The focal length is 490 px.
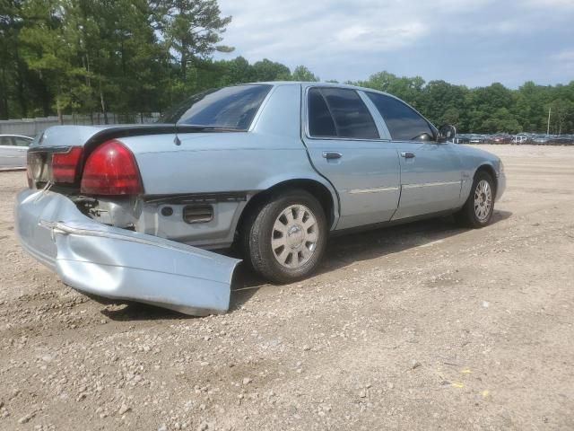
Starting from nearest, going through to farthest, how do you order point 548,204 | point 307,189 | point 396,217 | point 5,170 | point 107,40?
1. point 307,189
2. point 396,217
3. point 548,204
4. point 5,170
5. point 107,40

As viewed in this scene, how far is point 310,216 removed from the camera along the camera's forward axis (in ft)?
12.5

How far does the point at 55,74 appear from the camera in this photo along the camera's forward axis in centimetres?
2916

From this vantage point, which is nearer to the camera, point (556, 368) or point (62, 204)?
point (556, 368)

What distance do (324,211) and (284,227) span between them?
531 millimetres

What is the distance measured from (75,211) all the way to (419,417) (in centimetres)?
219

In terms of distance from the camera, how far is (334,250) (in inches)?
194

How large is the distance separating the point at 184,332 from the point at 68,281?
2.32 feet

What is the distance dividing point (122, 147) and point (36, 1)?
3310 centimetres

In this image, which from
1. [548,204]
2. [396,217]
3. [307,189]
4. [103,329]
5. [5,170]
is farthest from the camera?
[5,170]

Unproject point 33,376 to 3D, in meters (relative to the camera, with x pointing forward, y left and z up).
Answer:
(2.35, 1.22, -0.77)

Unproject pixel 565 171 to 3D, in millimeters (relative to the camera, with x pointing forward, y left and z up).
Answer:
(14953, -8506, 1329)

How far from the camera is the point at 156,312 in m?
3.18

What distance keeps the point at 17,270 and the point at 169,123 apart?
179cm

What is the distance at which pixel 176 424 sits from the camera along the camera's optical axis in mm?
1986

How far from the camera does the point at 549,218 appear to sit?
21.1 feet

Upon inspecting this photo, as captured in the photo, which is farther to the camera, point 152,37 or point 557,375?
point 152,37

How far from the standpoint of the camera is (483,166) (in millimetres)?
5875

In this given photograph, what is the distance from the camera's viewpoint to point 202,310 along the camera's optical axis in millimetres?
3002

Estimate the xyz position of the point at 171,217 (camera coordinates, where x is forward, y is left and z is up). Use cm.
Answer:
(305, 72, -1)

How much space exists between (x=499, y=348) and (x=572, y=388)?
42cm

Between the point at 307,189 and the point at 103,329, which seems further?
the point at 307,189

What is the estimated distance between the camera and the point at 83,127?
3.12 m
